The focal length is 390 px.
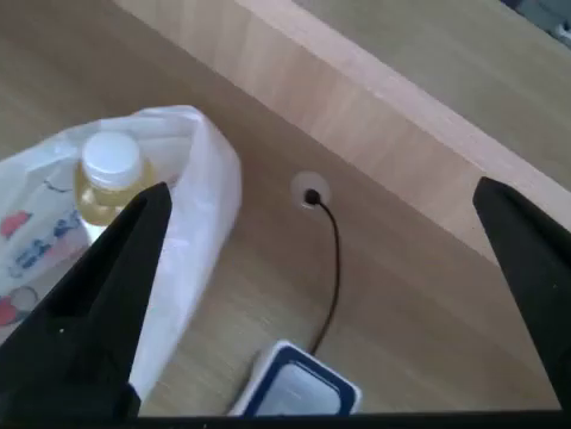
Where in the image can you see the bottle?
[107, 179]

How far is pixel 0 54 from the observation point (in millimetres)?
434

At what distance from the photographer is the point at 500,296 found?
0.512 metres

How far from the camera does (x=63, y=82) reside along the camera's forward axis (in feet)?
1.456

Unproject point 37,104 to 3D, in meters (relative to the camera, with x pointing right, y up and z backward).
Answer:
(-0.272, 0.121, -0.422)

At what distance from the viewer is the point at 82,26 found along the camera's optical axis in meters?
0.482

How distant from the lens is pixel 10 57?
43.6 cm

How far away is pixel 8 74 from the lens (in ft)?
1.398

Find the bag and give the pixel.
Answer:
[18, 274]

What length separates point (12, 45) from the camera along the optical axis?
1.451 feet

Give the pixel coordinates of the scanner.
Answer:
(297, 387)

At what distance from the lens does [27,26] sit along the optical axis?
46.1 centimetres
